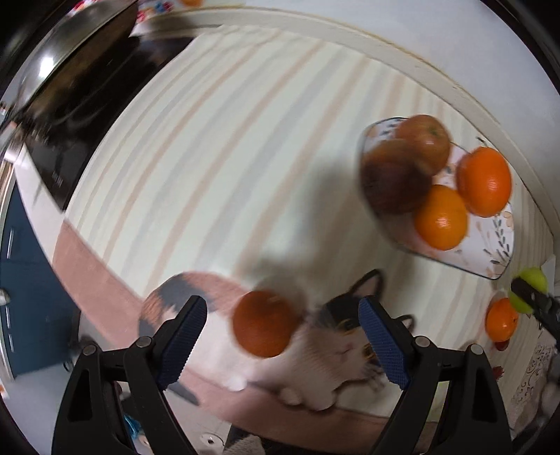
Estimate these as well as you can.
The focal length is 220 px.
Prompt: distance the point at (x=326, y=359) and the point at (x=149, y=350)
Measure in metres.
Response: 0.17 m

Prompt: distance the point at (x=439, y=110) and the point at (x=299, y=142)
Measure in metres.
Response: 0.26 m

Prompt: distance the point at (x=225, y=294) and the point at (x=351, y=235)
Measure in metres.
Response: 0.13 m

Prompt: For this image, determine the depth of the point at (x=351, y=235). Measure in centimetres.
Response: 20 cm

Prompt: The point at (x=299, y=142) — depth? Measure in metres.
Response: 0.22 m

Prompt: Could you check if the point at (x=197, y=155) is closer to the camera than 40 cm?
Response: yes

